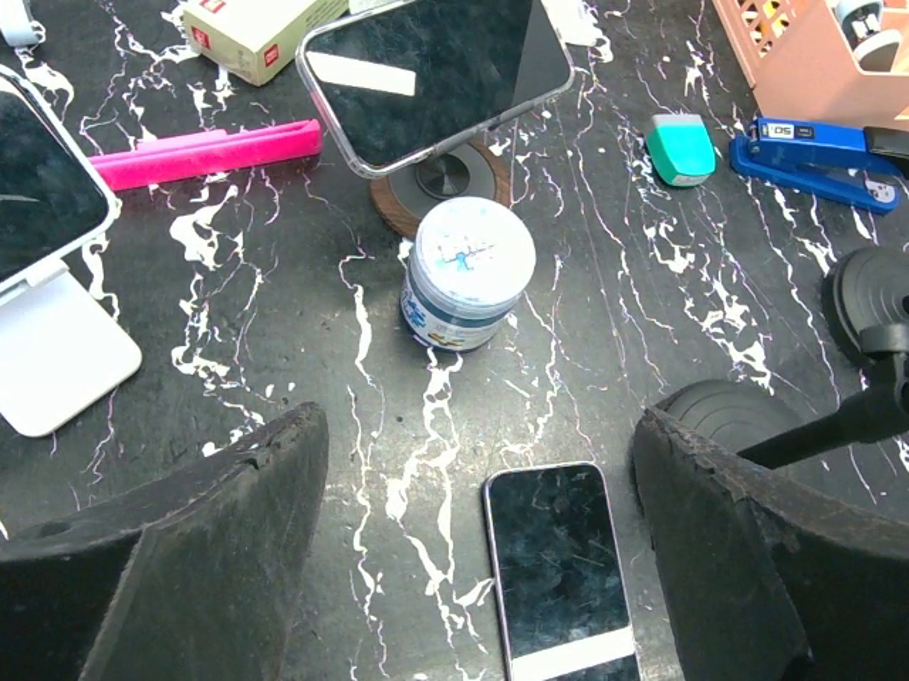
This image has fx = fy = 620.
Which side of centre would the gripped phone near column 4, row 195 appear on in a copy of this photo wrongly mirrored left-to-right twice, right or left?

left

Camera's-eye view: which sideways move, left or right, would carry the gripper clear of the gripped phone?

right

